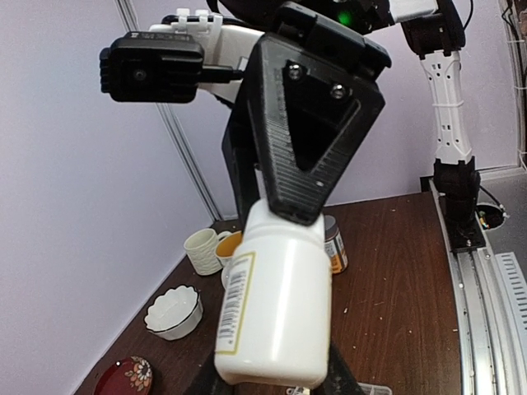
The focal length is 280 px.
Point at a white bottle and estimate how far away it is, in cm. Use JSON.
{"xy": [275, 318], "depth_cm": 6.6}
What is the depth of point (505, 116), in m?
0.504
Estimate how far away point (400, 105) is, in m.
0.611
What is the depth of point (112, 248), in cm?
63.9
